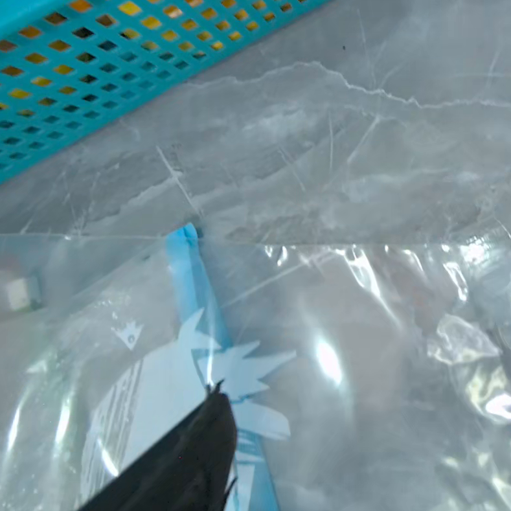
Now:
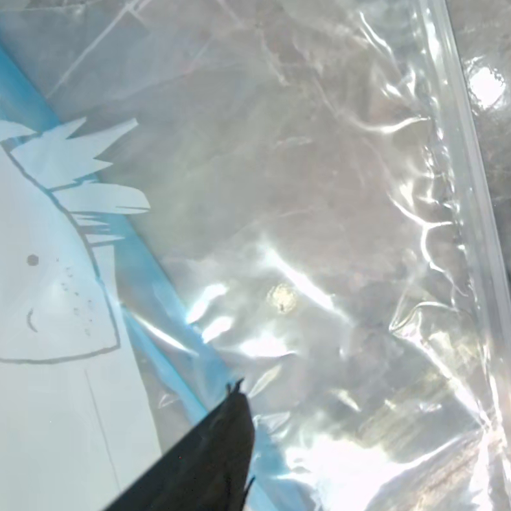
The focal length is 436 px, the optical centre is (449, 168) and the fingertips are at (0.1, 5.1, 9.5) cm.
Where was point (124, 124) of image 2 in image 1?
[286, 353]
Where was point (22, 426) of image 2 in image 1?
out of view
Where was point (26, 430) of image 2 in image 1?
out of view
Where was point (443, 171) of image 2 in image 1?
out of view
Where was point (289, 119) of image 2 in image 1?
[418, 385]
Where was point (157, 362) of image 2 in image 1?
out of view
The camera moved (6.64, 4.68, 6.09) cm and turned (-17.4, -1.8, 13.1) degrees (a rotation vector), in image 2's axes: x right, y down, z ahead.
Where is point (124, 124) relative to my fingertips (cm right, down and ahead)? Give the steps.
Same point in image 1: (286, 353)
Lens distortion: small
With the camera's turn undone = (286, 353) rotated by (17.4, 1.8, -13.1) degrees = (342, 238)
Disparity in x = 342 − 124 = 218 px
Pixels from centre = 342 − 449 = -107 px
Depth = (focal length × move right − pixels from centre × move ahead) ÷ disparity = (436 × 6.64 − (-107) × 6.09) ÷ 218 = (2895.04 − (-651.63)) ÷ 218 = 3546.67 ÷ 218 = 16.3 cm
Right of the camera ≈ -12.2 cm
Down from the camera ≈ -1.5 cm
Offset = (right, down, depth) − fingertips = (-12.2, -1.5, 16.3) − (0.1, 5.1, 9.5) = (-12.3, -6.6, 6.8) cm
Between the fingers? no
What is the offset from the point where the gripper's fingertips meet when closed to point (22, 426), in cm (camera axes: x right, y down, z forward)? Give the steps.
Same point in image 1: out of view, so can't triangulate
Depth ≈ 16.7 cm
Right of the camera ≈ -16.4 cm
Down from the camera ≈ 9.2 cm
Offset = (right, down, depth) − fingertips = (-16.4, 9.2, 16.7) − (0.1, 5.1, 9.5) = (-16.5, 4.1, 7.2) cm
Between the fingers? no
